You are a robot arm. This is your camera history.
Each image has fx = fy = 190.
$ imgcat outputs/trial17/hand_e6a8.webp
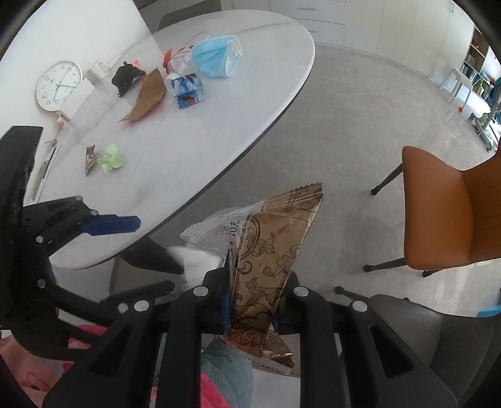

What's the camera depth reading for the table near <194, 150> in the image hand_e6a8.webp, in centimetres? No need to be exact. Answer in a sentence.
Along the camera's viewing axis, the table near <194, 150> in the image hand_e6a8.webp is 25 centimetres out.
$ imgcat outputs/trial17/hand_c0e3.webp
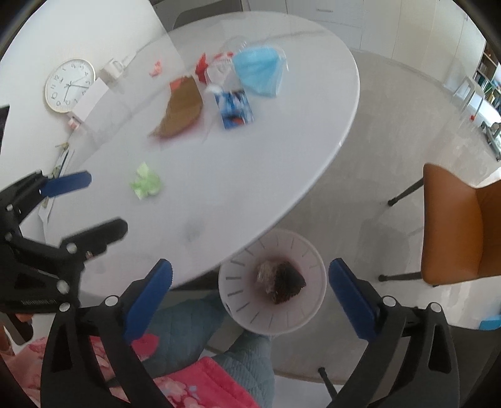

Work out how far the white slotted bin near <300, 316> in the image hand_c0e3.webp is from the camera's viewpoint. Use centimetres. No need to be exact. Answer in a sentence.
The white slotted bin near <300, 316> in the image hand_c0e3.webp sits 40 centimetres from the camera.
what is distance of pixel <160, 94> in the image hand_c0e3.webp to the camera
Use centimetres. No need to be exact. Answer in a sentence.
Along the camera's viewing axis, pixel <160, 94> in the image hand_c0e3.webp is 39 centimetres out.
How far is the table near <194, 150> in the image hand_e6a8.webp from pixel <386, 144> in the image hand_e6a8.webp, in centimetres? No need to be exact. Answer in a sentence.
The segment joining the table near <194, 150> in the image hand_e6a8.webp and pixel <386, 144> in the image hand_e6a8.webp has a length of 126 centimetres.
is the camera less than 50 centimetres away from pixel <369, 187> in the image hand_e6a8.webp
No
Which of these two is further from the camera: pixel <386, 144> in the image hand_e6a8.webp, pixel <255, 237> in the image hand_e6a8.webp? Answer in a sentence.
Between pixel <386, 144> in the image hand_e6a8.webp and pixel <255, 237> in the image hand_e6a8.webp, the object deeper in the scene is pixel <386, 144> in the image hand_e6a8.webp.
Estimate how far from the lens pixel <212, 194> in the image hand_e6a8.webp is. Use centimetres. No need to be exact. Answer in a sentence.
The z-distance from the camera to pixel <212, 194> in the image hand_e6a8.webp is 106 centimetres.
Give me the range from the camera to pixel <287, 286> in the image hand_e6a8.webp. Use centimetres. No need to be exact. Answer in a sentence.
Pixel <287, 286> in the image hand_e6a8.webp appears at a camera distance of 8 centimetres.
